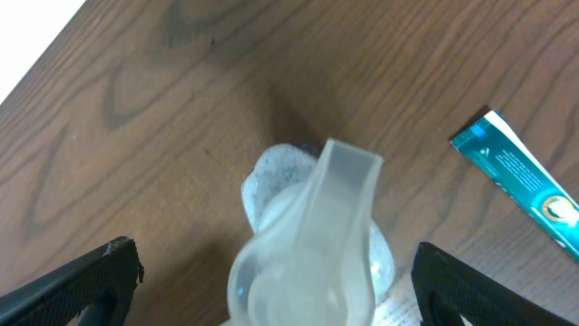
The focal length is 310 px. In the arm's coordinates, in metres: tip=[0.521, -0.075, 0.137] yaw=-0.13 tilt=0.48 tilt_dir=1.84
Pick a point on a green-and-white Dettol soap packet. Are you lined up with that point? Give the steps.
Green-and-white Dettol soap packet: pixel (489, 143)
Where the gripper would land: (309, 201)
Error right in the picture ≈ 0.118 m
Error up in the picture ≈ 0.042 m
Picture right, in the arm's axes = (cos(yaw), sin(yaw)) = (cos(-0.13), sin(-0.13)) = (0.992, -0.130)
Picture up, in the arm's axes = (-sin(yaw), cos(yaw)) = (0.130, 0.992)
Move = error right × picture right + error up × picture up = 0.118 × (0.992, -0.130) + 0.042 × (0.130, 0.992) = (0.123, 0.026) m
New position = tip + move = (0.521, -0.075) + (0.123, 0.026) = (0.644, -0.049) m
Distance to move = √(0.123² + 0.026²) = 0.126 m
Lined up (within 0.02 m)? 0.126 ≥ 0.02, so no
